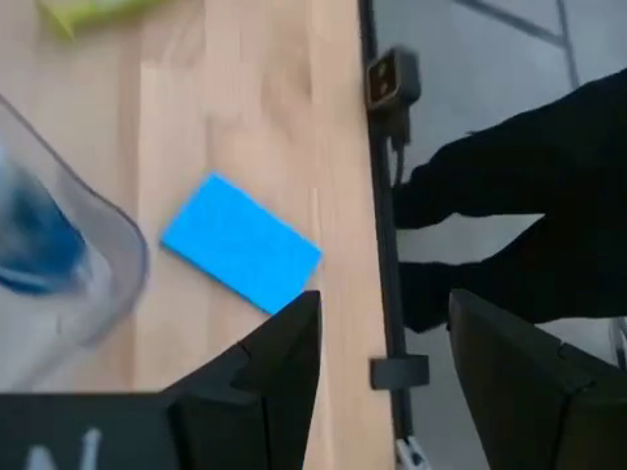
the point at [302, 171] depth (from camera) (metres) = 0.365
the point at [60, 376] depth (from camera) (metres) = 0.267
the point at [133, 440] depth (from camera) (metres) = 0.036
